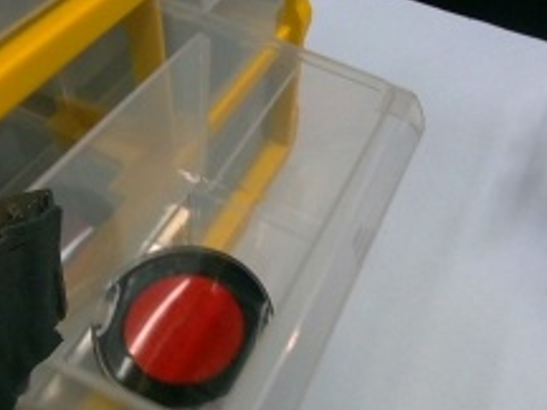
Question: Please estimate how far the spot at pixel [120, 239] lies from the red-and-black disc at [181, 330]. I need it in centimeters. Round it. Leave out the unit.
Answer: 4

Question: In the actual world, the spot at pixel [213, 304] is how far from the spot at pixel [515, 385], in centimeters? Round it. Leave out the unit.
Answer: 21

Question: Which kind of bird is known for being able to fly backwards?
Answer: The hummingbird

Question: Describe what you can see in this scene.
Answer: A clear plastic drawer sticks out of a storage unit with a yellow frame, over a pale surface. Inside the drawer is a round item with a shiny red centre and a black rim. Part of a dark gripper finger shows at the left edge.

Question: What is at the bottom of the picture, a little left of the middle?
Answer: A red-and-black disc

Question: Tell me the depth offset from the spot at pixel [236, 317] to the spot at pixel [472, 226]. I need it in centimeters. Round it. Leave out the unit.
Answer: 19

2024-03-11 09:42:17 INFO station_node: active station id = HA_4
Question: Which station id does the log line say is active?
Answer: The active station id is HA_4.

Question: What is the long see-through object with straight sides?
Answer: It is a clear plastic drawer.

Question: Depth of the red-and-black disc at [181, 330] from the viewer, in centimeters? Round it. Leave out the unit.
Answer: 19

